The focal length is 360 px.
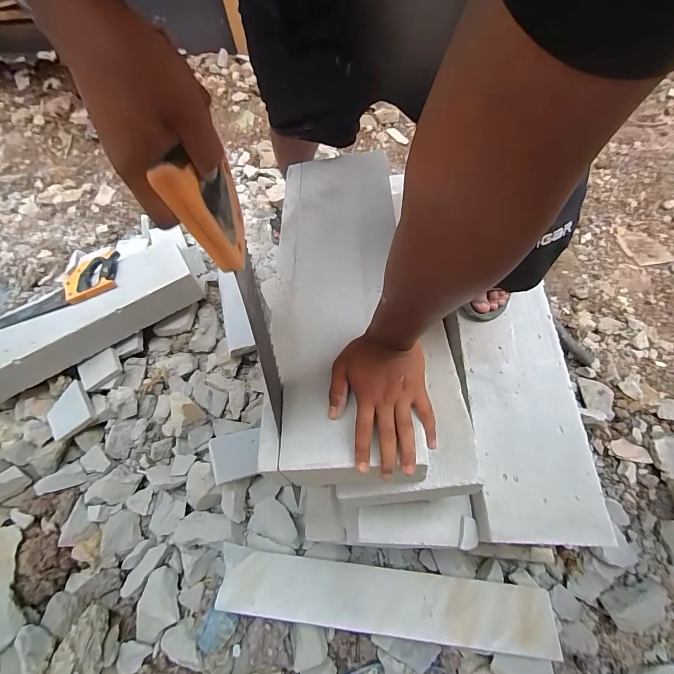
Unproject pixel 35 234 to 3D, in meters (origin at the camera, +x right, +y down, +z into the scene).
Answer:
(-1.057, -0.360, 1.270)

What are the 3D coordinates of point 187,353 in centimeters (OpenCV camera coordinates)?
(-42.1, 4.6, 101.9)

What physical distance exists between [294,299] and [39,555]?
2.753ft

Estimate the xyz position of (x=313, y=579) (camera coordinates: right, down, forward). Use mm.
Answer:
(-44, 458, 683)

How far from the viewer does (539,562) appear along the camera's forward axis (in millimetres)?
727

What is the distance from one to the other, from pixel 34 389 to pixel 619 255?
169.4 cm

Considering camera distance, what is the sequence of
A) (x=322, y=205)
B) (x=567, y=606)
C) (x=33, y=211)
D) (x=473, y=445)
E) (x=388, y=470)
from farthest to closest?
1. (x=33, y=211)
2. (x=567, y=606)
3. (x=322, y=205)
4. (x=473, y=445)
5. (x=388, y=470)

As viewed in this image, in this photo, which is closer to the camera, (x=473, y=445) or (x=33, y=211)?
(x=473, y=445)

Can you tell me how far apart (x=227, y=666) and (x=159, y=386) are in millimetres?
632

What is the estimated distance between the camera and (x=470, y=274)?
0.245 meters

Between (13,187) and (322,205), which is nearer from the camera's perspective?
(322,205)

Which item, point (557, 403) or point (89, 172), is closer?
point (557, 403)

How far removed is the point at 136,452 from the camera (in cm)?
92.7

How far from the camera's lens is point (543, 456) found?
616mm

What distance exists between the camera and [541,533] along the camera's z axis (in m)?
0.560

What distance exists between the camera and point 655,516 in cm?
79.4

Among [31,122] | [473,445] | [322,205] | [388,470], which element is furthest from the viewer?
[31,122]

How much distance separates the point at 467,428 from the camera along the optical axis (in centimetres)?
50.8

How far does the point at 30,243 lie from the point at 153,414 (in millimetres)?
834

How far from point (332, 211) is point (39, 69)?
2.079 metres

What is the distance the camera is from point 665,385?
883 mm

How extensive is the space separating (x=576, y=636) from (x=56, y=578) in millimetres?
1090

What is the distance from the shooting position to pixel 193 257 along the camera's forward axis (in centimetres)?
115.8
